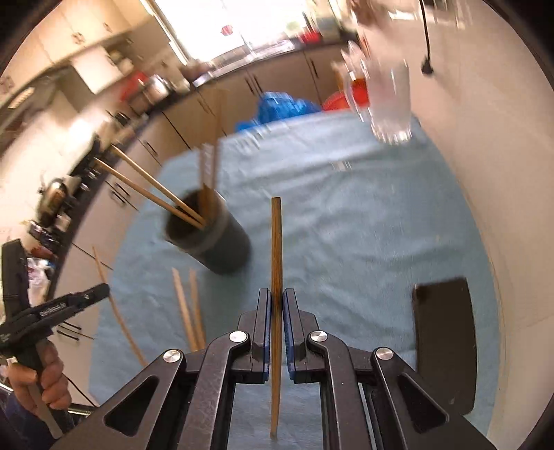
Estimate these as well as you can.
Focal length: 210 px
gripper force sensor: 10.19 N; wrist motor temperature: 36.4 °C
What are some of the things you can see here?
A dark cup, wooden sticks, a clear pitcher, a black phone-like slab, a blue bag and kitchen cabinets.
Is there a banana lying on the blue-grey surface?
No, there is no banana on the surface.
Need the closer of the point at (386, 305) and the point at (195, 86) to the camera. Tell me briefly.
Looks like the point at (386, 305).
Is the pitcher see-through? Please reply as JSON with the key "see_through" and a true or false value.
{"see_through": true}
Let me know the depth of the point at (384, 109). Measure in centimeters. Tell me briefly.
It's 27.7 centimetres away.
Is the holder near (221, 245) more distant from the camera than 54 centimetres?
no
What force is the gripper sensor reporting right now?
The gripper force sensor is reporting 10.19 N.
